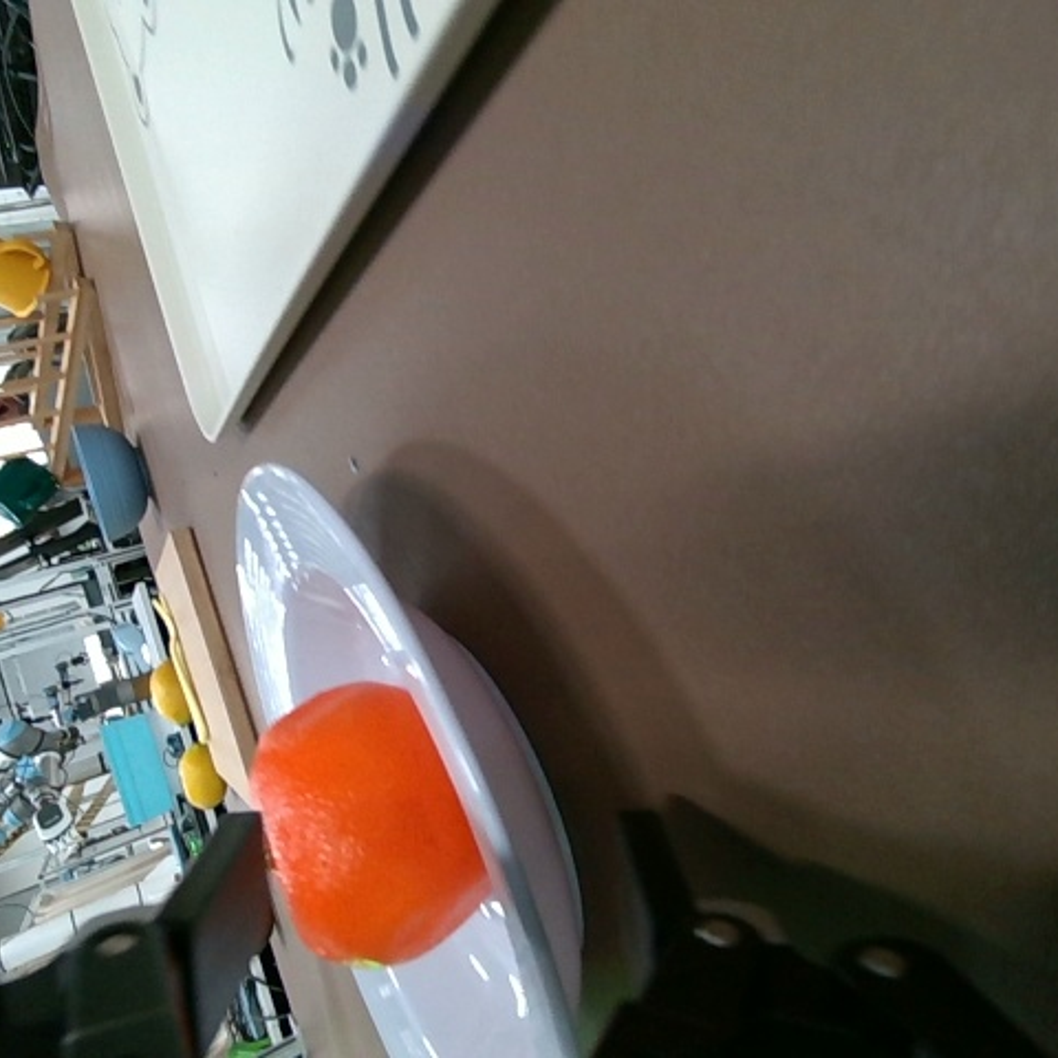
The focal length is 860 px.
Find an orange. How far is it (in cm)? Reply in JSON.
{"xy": [375, 860], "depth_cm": 19.6}
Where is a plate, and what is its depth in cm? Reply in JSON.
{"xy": [494, 990], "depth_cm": 23.6}
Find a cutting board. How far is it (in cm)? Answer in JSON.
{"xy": [179, 574], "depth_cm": 74.6}
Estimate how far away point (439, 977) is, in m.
0.268
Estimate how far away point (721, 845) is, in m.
0.150
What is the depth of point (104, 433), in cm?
93.0
